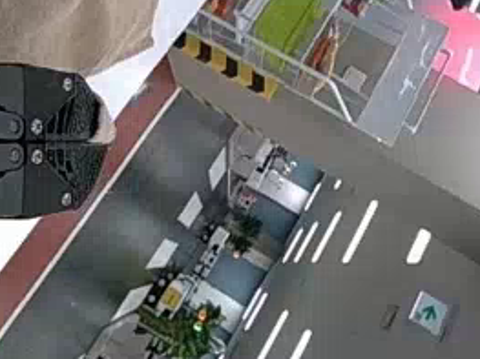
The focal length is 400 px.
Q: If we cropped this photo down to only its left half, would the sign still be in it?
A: no
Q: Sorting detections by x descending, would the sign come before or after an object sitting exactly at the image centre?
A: before
